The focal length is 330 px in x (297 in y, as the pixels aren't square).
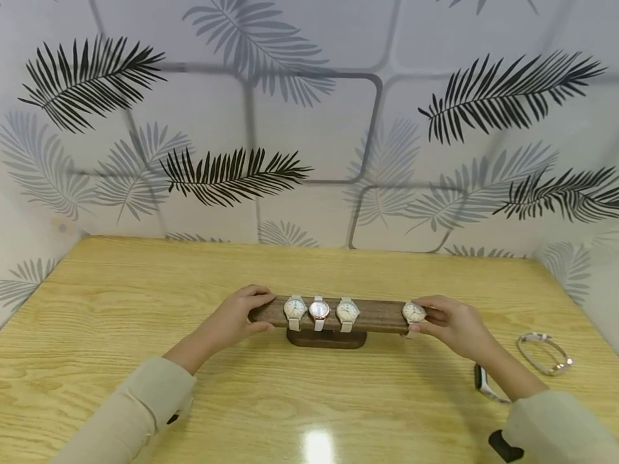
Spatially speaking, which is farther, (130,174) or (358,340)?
(130,174)

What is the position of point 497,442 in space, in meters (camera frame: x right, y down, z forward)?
(0.208, 0.260, 0.385)

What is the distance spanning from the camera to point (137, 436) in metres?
0.307

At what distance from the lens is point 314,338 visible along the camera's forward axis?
1.709ft

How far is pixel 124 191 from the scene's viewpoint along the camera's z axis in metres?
0.620

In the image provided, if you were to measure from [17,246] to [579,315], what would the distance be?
0.990m

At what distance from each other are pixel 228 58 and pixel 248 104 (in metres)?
0.074

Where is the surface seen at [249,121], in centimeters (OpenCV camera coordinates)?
(-9.5, -19.2, 52.1)

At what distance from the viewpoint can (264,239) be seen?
71.7 centimetres

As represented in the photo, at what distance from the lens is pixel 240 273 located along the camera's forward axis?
25.44 inches

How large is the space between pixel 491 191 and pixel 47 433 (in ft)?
2.486

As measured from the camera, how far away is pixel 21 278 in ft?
1.819

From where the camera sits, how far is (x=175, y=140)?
548mm

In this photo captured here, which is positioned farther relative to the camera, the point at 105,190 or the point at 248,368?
the point at 105,190

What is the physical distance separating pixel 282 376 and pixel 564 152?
0.573 metres

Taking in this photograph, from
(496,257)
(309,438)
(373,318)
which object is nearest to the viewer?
(309,438)

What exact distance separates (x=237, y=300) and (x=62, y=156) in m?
0.438

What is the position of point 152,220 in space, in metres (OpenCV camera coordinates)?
(-0.329, -0.026, 0.679)

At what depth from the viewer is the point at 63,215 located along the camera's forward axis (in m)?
0.644

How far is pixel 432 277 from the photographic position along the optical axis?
675mm

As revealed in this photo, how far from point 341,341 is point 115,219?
1.730 feet

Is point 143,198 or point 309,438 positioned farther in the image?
point 143,198

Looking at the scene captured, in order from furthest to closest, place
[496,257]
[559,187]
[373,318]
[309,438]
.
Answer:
[496,257] → [559,187] → [373,318] → [309,438]
